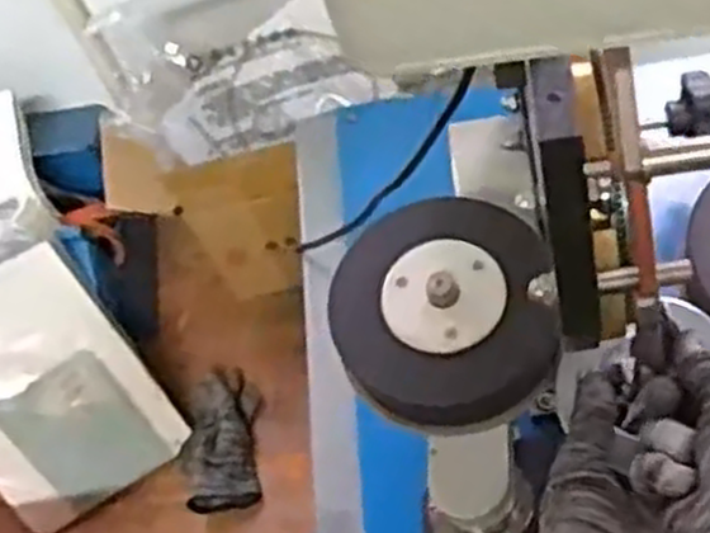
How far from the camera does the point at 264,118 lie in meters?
1.022

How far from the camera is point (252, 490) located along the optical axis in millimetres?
1000

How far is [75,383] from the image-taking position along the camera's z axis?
1000 mm

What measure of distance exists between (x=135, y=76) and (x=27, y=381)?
0.993ft

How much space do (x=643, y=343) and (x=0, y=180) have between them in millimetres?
741

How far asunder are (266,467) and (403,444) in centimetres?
33.3

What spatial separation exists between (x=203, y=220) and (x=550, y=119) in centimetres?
66.3

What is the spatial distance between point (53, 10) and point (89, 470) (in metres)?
0.442

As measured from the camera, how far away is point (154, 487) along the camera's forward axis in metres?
1.021

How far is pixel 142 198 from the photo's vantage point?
1018 mm

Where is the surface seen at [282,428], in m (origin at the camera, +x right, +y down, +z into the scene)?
(-0.073, 0.172, 1.057)

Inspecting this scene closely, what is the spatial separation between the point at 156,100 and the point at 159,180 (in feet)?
0.246

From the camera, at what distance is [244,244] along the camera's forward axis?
1.069 meters

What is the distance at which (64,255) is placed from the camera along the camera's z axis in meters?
0.989

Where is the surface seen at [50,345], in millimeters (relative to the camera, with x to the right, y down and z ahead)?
(-277, 79, 998)

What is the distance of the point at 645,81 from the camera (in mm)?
902

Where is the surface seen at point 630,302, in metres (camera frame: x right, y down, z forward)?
(0.142, 0.018, 0.489)

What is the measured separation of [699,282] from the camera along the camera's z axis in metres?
0.540
